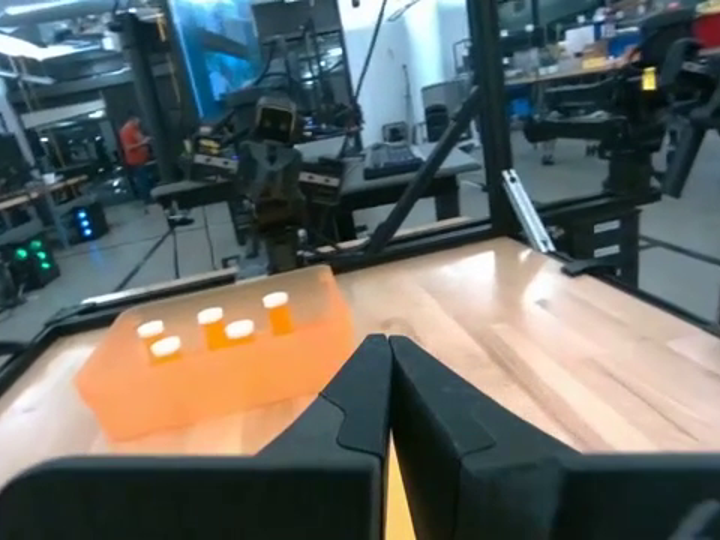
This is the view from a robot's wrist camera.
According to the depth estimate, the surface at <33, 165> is 15.1ft from the camera.
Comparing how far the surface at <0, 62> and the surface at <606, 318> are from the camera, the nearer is the surface at <606, 318>.
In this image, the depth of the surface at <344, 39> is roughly 15.3ft.
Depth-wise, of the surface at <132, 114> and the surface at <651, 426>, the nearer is the surface at <651, 426>.
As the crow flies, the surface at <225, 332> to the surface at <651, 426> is 1.2ft.
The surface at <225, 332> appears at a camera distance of 1.6ft.
